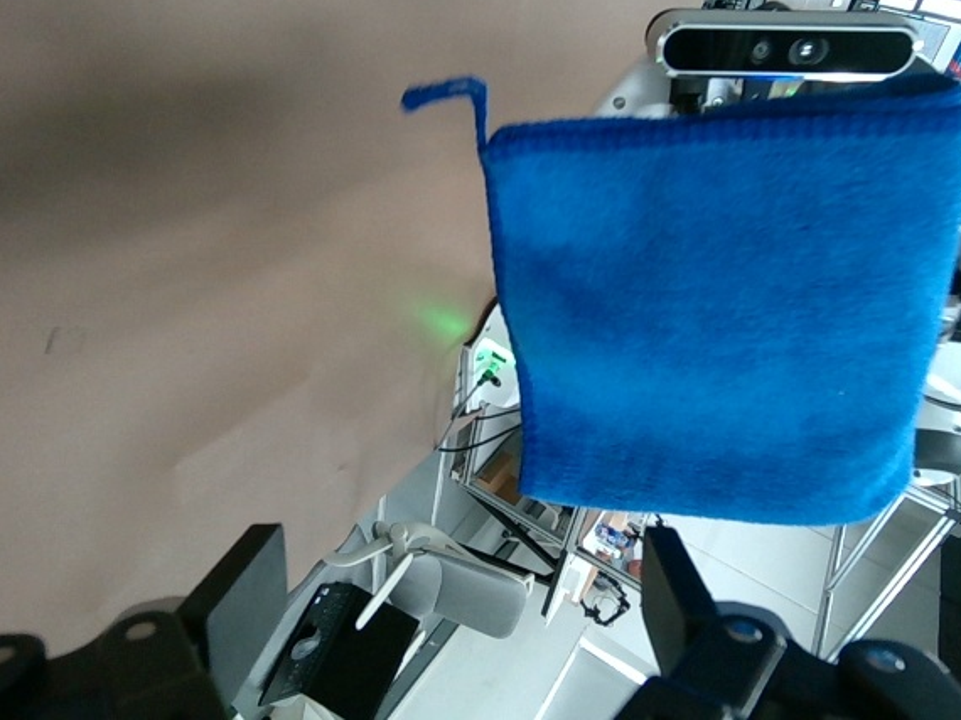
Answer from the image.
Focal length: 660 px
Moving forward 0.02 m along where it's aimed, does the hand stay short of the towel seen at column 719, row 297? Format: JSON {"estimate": true}
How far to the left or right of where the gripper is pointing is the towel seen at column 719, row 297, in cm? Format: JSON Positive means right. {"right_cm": 7.7}
